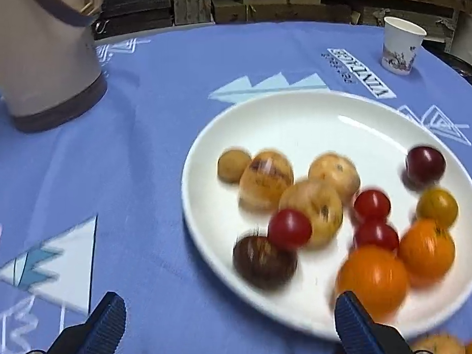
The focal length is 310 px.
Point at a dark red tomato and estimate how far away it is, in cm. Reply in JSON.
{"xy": [290, 226], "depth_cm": 18.3}
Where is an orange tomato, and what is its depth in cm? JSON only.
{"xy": [372, 273], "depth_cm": 16.2}
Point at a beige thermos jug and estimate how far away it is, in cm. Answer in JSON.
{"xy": [32, 6], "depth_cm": 23.9}
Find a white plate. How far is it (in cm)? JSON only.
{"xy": [304, 126], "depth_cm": 30.9}
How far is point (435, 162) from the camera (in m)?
0.233
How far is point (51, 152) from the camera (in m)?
0.327
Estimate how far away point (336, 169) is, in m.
0.229
